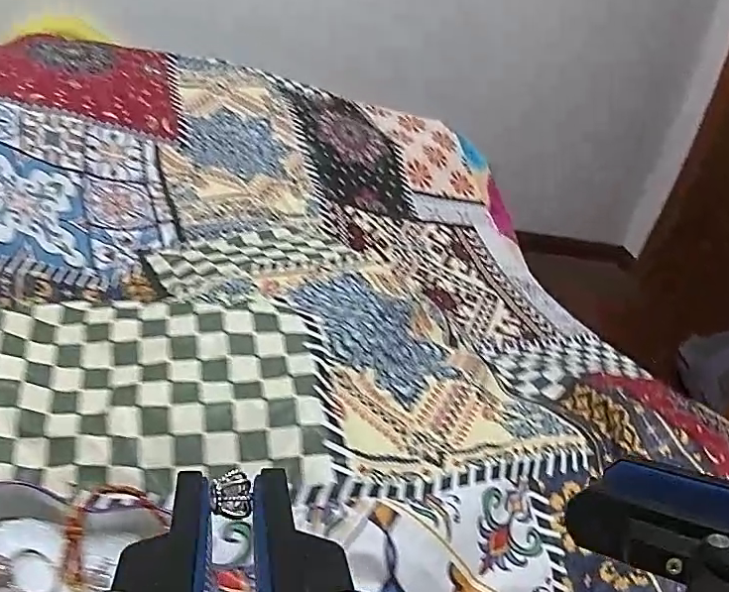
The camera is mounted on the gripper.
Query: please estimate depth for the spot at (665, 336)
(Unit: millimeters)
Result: Approx. 2055 mm
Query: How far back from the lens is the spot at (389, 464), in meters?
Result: Approx. 0.292 m
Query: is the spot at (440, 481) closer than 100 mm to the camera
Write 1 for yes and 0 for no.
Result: 0
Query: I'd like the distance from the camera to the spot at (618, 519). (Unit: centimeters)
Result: Approx. 15.1 cm
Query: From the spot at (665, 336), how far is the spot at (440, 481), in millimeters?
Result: Approx. 2068 mm
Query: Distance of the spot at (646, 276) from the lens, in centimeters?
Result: Approx. 220.9 cm
